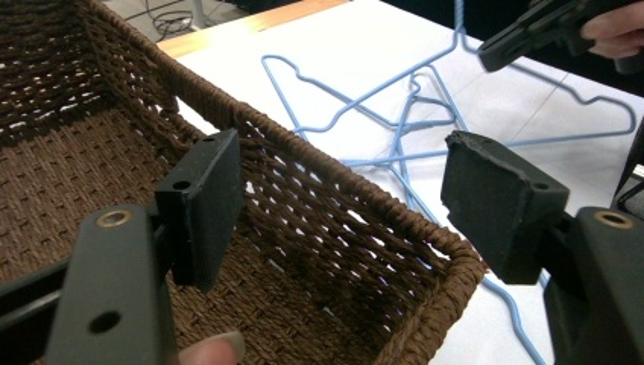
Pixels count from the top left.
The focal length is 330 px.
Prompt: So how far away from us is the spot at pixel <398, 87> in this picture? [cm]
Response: 43.5 cm.

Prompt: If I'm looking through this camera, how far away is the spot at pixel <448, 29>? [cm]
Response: 57.9 cm.

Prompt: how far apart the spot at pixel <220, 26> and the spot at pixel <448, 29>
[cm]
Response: 39.9 cm.

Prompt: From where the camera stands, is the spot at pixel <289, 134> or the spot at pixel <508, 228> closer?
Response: The spot at pixel <508, 228>.

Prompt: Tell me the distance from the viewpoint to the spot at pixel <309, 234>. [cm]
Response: 19.2 cm.

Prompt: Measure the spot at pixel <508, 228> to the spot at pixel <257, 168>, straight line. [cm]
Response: 14.9 cm.

